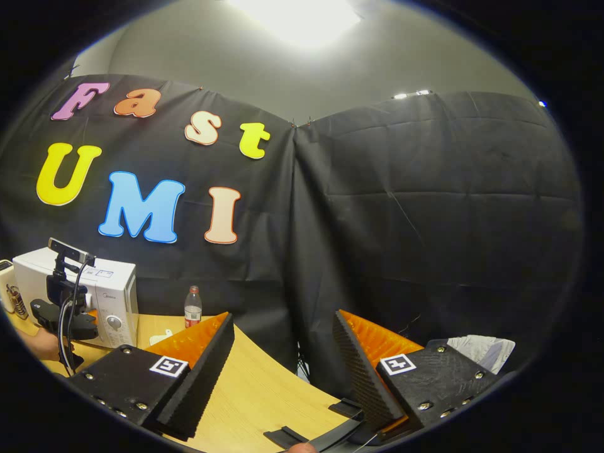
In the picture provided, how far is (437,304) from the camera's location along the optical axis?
572 mm

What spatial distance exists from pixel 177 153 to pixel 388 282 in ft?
3.671

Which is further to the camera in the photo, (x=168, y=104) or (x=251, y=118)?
(x=251, y=118)

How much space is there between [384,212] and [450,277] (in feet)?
1.302

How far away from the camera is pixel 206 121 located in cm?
85.4

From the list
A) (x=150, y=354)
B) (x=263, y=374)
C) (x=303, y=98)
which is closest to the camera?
(x=150, y=354)

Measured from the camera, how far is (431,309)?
1.904ft

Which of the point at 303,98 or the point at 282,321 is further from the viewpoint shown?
the point at 303,98

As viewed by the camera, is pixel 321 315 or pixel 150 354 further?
pixel 321 315

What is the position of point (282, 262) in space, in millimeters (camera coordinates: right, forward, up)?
(-107, 1089, -223)

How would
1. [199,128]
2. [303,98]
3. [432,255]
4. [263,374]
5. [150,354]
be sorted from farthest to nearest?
[303,98] → [199,128] → [432,255] → [263,374] → [150,354]

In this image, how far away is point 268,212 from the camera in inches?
42.97

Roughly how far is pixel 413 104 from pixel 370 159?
17.89 inches

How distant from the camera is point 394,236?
73.1cm

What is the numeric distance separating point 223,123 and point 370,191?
87.8cm

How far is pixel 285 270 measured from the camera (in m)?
1.075

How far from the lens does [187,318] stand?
55.9 centimetres

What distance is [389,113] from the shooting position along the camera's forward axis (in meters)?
0.818

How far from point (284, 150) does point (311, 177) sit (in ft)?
1.008

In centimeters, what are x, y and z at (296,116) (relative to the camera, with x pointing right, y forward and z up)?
(-2.0, 142.3, 101.7)

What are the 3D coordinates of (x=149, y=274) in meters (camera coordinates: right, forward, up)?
(-0.635, 0.646, -0.227)

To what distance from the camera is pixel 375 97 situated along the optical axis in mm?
1667

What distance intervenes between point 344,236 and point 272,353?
876 millimetres
